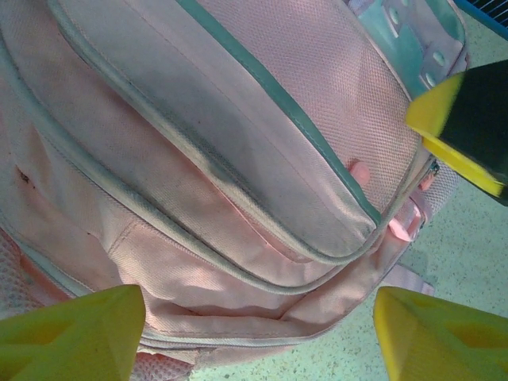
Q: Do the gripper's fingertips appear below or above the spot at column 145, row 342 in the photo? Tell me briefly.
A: The gripper's fingertips appear above the spot at column 145, row 342 in the photo.
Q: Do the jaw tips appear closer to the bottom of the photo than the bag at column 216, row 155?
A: Yes.
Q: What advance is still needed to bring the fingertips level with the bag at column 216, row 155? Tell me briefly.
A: Close to 5.7 cm.
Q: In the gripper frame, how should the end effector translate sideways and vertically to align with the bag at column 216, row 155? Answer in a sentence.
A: It's 1.8 cm left and 2.6 cm up in the gripper's frame.
